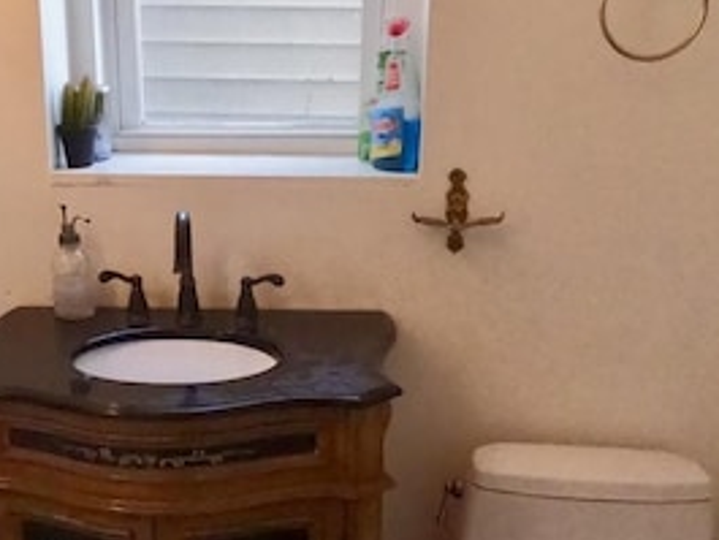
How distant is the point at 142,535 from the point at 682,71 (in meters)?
1.13

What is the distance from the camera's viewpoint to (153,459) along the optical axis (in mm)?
1481

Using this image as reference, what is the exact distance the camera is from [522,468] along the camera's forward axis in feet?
6.05

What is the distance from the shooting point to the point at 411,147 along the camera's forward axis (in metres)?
1.97

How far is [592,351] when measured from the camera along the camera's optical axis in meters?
1.96

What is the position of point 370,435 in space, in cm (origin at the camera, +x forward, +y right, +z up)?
(158, 2, -24)

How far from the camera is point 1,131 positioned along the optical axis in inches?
73.7

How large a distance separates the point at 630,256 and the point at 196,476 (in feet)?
2.82

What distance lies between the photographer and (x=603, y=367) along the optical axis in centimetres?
196

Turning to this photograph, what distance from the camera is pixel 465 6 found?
1830 millimetres

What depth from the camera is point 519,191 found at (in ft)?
6.21

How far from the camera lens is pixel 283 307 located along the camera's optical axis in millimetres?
1952

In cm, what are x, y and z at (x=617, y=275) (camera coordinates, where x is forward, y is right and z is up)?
(192, 44, -1)

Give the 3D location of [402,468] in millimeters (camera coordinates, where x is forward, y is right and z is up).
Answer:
(2024, 81, -375)

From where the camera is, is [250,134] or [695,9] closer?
[695,9]

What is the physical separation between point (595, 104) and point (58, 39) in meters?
0.94

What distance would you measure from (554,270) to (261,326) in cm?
52

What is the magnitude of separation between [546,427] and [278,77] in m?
0.85

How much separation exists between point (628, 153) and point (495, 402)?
19.2 inches
